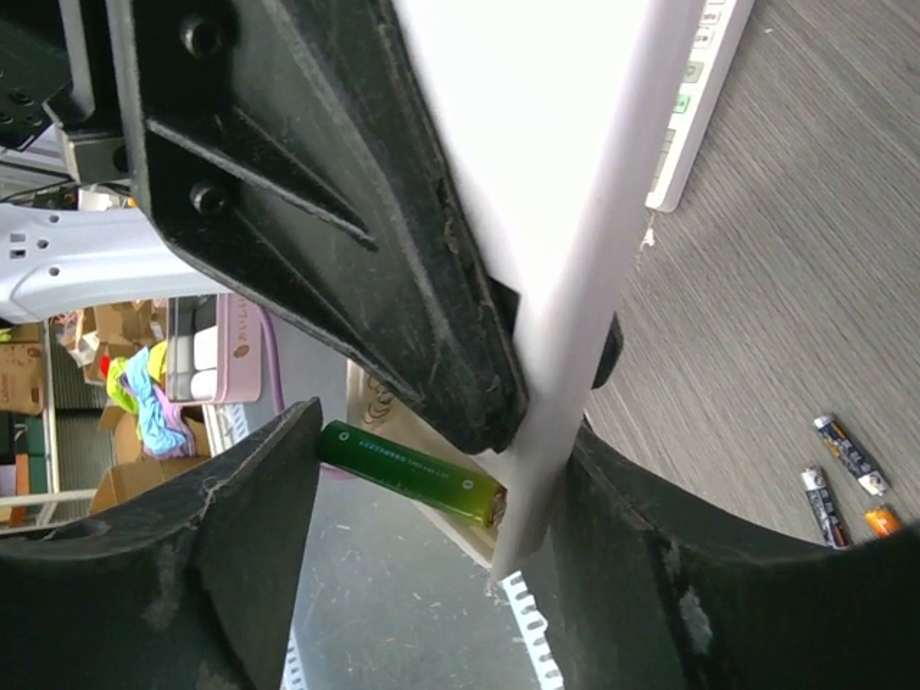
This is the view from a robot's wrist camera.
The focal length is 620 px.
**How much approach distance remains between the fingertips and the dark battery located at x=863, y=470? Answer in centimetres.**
5.9 centimetres

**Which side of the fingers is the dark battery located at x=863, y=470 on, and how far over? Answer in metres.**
right by 0.203 metres

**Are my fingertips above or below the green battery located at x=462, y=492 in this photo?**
above

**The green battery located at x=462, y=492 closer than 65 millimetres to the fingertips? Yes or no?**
yes

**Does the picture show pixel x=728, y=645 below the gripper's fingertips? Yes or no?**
yes

